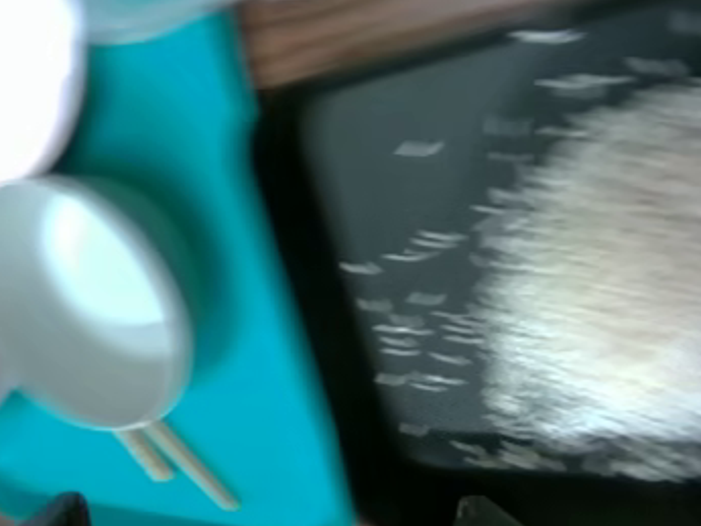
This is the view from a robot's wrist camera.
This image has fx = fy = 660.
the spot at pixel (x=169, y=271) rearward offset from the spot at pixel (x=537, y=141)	3 cm.
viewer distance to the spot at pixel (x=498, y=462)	28 cm.
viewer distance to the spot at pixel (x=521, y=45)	21 cm.
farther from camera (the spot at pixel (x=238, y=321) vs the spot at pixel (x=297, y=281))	The spot at pixel (x=238, y=321).
